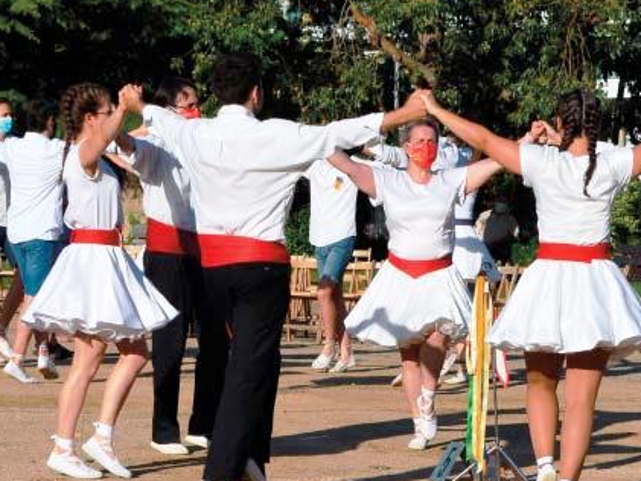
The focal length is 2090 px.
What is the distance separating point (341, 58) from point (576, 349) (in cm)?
2394

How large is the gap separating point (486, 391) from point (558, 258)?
1.53m

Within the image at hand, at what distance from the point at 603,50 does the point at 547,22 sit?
0.95 m

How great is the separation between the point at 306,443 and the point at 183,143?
3000 mm

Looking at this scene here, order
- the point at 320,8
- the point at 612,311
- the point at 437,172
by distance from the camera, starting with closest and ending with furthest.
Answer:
the point at 612,311, the point at 437,172, the point at 320,8

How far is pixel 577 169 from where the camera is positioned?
9461 mm

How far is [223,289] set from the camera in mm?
9993

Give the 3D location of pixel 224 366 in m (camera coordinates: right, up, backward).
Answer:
(-0.52, -0.69, -11.48)

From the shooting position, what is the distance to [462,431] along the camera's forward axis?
43.2ft

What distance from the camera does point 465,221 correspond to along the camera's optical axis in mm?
16320

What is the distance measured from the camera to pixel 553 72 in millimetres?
29766

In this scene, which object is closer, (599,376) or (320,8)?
(599,376)

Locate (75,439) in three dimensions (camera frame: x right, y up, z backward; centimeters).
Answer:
(-139, -113, -1201)

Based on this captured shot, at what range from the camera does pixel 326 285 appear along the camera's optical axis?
18.1 m

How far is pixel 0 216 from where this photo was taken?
1806 cm

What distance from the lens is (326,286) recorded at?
1806cm

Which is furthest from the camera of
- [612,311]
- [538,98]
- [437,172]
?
[538,98]

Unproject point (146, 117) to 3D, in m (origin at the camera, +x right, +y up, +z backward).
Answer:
(-0.86, 0.61, -10.43)

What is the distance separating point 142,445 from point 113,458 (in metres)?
1.43

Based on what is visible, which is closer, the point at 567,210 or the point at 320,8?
the point at 567,210

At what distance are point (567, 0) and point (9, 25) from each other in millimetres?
11166

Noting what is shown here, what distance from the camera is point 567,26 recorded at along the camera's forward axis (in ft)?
97.7

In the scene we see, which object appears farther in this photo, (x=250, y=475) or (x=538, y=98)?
(x=538, y=98)
